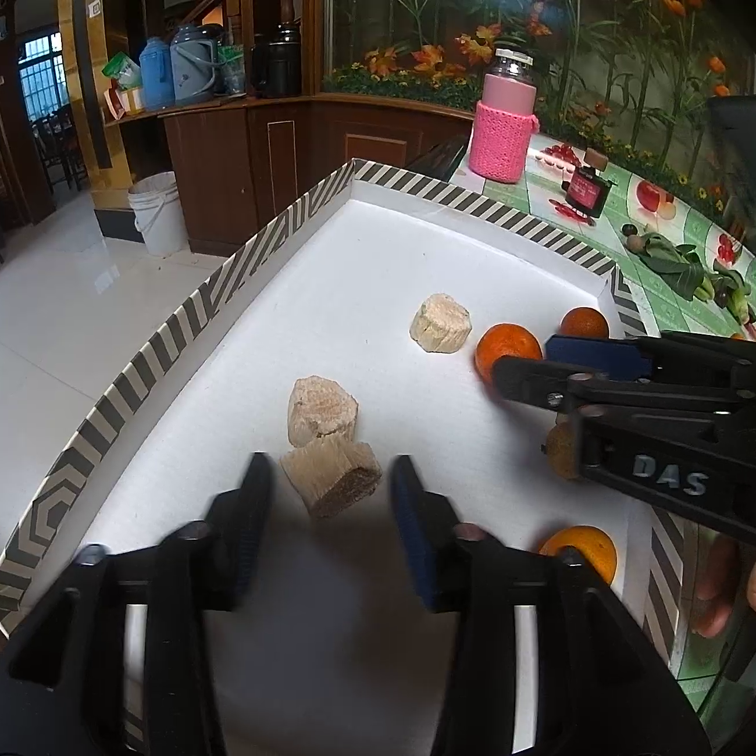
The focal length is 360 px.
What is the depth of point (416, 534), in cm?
7.9
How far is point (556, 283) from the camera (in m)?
0.224
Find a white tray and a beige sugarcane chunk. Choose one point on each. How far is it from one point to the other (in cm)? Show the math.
White tray: pixel (332, 660), depth ≈ 9.0 cm
Beige sugarcane chunk: pixel (332, 473), depth ≈ 10.2 cm
Difference across the image ≈ 6.3 cm
Depth difference = 10.2 − 9.0 = 1.2 cm
Straight-line distance = √(difference across the image² + depth difference²) = √(6.3² + 1.2²) = 6.4 cm
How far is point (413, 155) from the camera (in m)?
1.074
